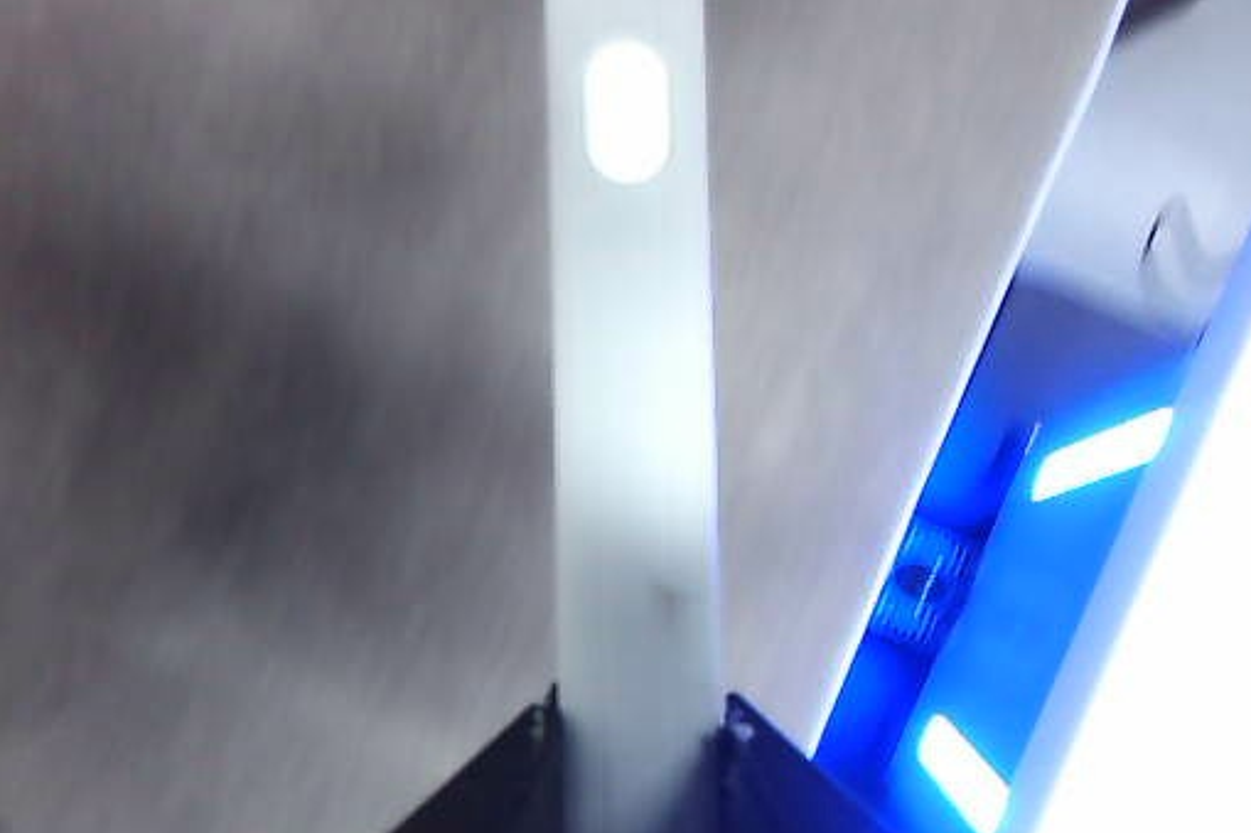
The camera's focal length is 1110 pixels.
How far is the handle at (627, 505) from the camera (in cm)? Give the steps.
Physical span ≈ 1.7 cm
Edge pixels: (556, 506), (716, 505)
Span in pixels = √((716 − 556)² + (506 − 505)²) = 160 px
Distance = focal length × physical span ÷ span in pixels = 1110 × 1.7 ÷ 160 = 11.8 cm
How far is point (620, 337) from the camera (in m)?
0.11
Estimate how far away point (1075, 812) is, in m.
0.23
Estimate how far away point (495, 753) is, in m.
0.11
